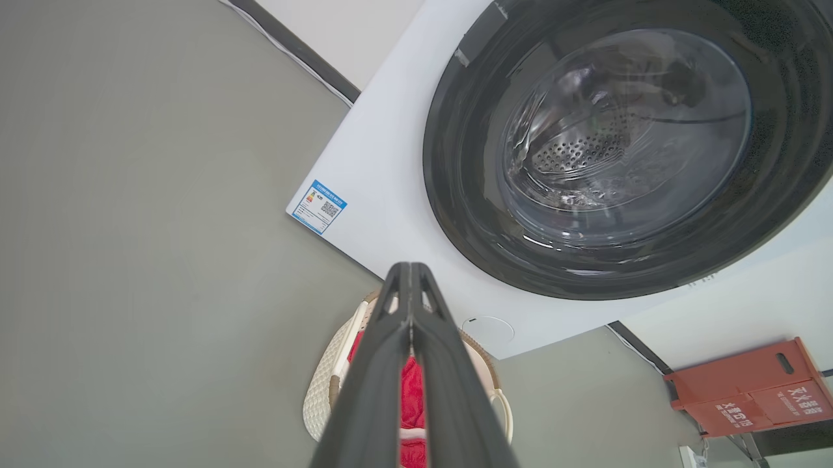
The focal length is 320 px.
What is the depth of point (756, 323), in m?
1.001
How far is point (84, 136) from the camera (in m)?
0.507
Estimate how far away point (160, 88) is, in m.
0.642
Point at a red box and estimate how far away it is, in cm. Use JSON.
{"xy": [749, 386], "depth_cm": 99.3}
